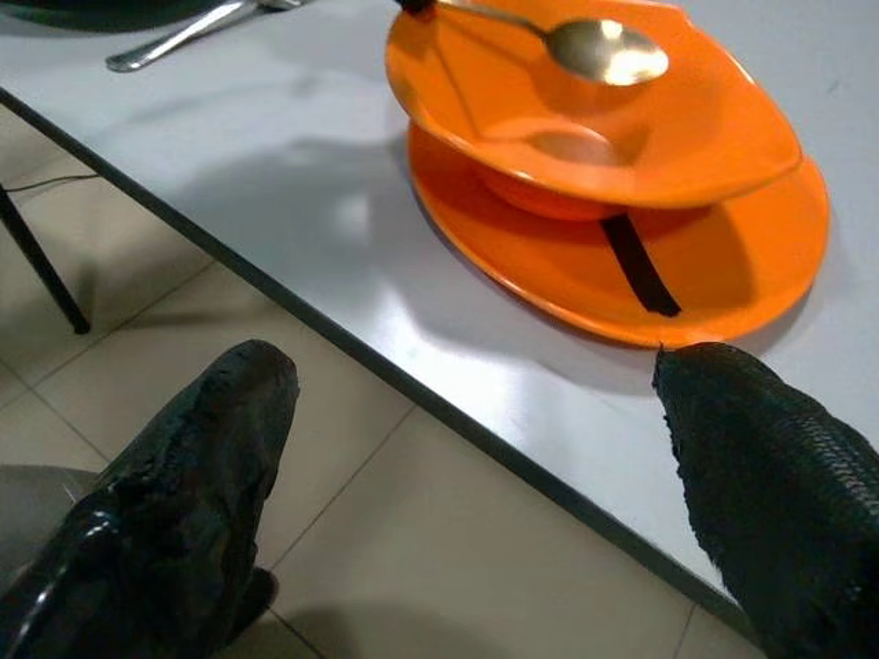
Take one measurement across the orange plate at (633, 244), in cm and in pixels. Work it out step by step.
Physical size: about 17.0 cm
Endpoints: (440, 228), (820, 260)
Apparent size = sqrt((820 - 440)^2 + (260 - 228)^2) = 381 px
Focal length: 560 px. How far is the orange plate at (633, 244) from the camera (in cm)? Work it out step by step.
Depth = focal length * physical size / apparent size = 560 * 17.0 / 381 = 25.0 cm
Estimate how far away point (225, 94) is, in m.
0.32
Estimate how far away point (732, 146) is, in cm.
23.9
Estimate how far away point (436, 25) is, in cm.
26.5
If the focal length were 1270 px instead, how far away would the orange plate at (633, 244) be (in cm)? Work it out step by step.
Depth = focal length * physical size / apparent size = 1270 * 17.0 / 381 = 56.7 cm
